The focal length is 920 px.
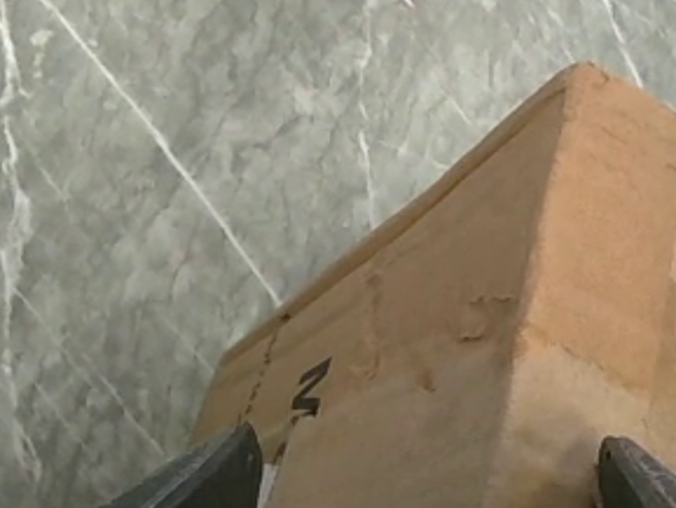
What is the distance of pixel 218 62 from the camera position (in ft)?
1.32

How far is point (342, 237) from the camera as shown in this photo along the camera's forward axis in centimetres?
39.9

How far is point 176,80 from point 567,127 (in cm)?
24.7

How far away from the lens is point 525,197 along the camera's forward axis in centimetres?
17.2

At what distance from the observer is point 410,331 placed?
0.638 feet

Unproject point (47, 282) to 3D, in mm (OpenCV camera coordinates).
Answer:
(-101, 11, 339)

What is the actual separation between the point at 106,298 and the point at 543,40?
0.915 ft

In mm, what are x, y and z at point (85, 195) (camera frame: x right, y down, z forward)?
(-92, -21, 356)

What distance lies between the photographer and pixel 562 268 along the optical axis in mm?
157

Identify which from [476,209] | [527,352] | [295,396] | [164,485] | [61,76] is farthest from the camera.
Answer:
[61,76]

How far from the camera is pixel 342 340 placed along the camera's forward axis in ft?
0.77

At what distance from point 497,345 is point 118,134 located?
0.25 metres

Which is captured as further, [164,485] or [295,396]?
[295,396]

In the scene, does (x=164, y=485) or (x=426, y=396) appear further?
(x=426, y=396)

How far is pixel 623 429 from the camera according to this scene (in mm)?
149

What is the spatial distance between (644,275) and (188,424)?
21.9cm

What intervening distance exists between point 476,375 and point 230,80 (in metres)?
0.27

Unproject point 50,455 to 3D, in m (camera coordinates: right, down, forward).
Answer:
(-0.097, 0.069, 0.319)

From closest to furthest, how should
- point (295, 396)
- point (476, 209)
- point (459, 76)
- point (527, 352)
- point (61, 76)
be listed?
1. point (527, 352)
2. point (476, 209)
3. point (295, 396)
4. point (61, 76)
5. point (459, 76)

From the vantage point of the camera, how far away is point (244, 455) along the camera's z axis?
14.2 cm

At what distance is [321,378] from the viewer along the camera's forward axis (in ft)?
0.76

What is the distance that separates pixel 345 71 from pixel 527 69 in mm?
111

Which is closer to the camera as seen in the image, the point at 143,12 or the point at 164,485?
the point at 164,485
